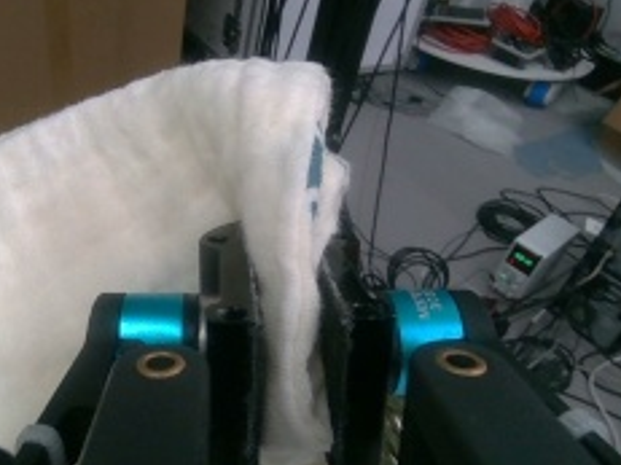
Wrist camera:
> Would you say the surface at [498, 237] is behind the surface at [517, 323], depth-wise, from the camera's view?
yes
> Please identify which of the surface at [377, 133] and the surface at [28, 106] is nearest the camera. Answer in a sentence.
The surface at [28, 106] is in front.
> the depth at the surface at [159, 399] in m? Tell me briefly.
Approximately 0.06 meters.
